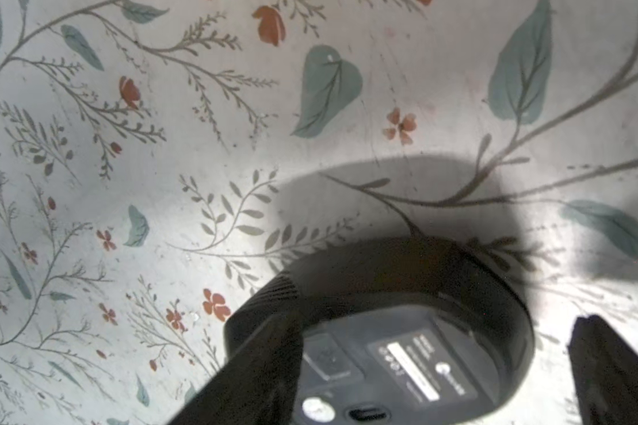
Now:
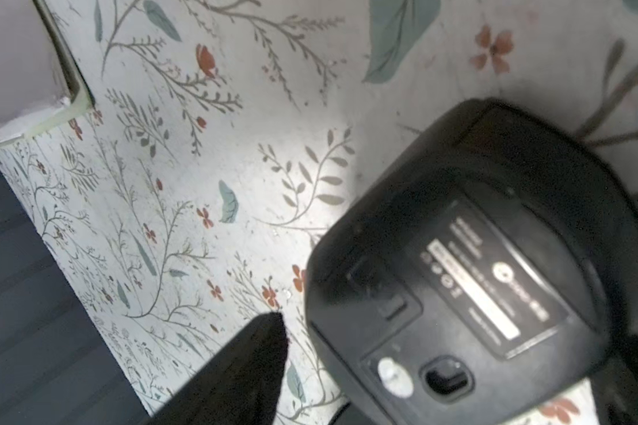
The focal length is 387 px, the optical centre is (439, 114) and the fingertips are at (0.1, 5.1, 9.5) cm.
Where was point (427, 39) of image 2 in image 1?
[350, 110]
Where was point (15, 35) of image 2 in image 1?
out of view
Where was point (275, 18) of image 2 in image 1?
[211, 68]
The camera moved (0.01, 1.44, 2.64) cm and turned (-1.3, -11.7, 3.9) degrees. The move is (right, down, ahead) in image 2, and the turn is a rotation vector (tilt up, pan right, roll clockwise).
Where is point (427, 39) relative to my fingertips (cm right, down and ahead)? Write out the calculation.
Match in image 1: (350, 110)
Lens distortion: small
With the camera's turn undone = (350, 110) rotated by (1.3, 11.7, -3.9) degrees = (430, 105)
Disparity in y = 105 - 39 = 66 px
Pixels from centre = 105 - 114 = -9 px
Depth = (focal length * move down - pixels from centre * move ahead) / disparity = (387 * 1.44 - (-9) * 2.64) / 66 = (557.28 - (-23.76)) / 66 = 581.04 / 66 = 8.8 cm
Right of the camera = (x - centre x) * depth / focal length = (427 - 439) * 8.8 / 387 = -0.3 cm
Down from the camera = (y - centre y) * depth / focal length = (39 - 114) * 8.8 / 387 = -1.7 cm
Offset = (right, down, depth) - fingertips = (-0.3, -1.7, 8.8) - (0.1, 5.1, 9.5) = (-0.4, -6.8, -0.7) cm
Would the fingertips close on that exact spot? no
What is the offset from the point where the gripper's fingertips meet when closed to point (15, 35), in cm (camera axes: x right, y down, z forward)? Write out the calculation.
Match in image 1: out of view, so can't triangulate
Estimated depth ~ 19.2 cm
Right of the camera ~ -21.1 cm
Down from the camera ~ -3.6 cm
Offset = (right, down, depth) - fingertips = (-21.1, -3.6, 19.2) - (0.1, 5.1, 9.5) = (-21.2, -8.7, 9.7) cm
Would the fingertips close on that exact spot? no
